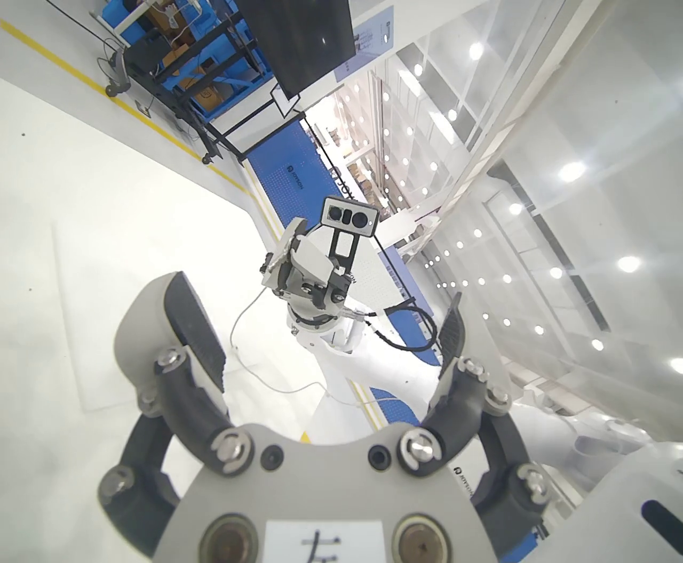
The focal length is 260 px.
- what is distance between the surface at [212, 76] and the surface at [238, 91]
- 0.69 meters
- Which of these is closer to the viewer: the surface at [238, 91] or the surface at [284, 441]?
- the surface at [284, 441]
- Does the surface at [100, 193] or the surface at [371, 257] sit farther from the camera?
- the surface at [371, 257]
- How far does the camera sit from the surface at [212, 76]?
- 2.13 meters
